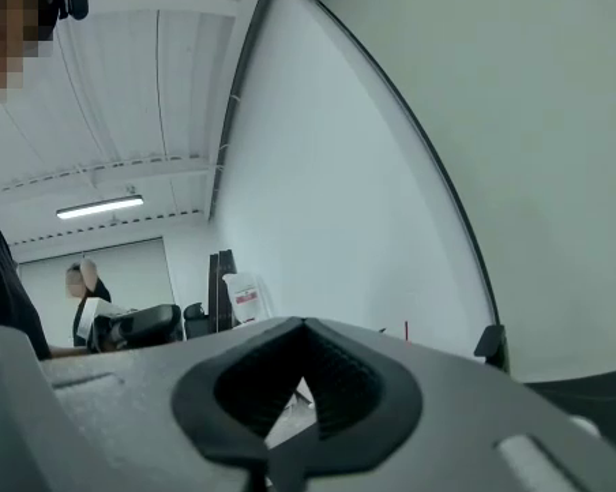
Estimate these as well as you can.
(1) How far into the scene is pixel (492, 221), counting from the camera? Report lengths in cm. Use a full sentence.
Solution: Pixel (492, 221) sits 44.2 centimeters from the camera.
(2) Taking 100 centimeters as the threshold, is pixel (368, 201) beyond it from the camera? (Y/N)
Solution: N.
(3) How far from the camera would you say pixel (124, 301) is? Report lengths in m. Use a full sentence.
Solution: Seen from the camera, pixel (124, 301) lies at a depth of 2.987 meters.
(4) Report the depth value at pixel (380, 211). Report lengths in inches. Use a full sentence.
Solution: Pixel (380, 211) is at a depth of 25.3 inches.
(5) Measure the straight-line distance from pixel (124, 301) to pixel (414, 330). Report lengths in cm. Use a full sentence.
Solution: As the crow flies, pixel (124, 301) to pixel (414, 330) is 444.5 centimeters.
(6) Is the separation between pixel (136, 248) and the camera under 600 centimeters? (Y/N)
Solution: Y.
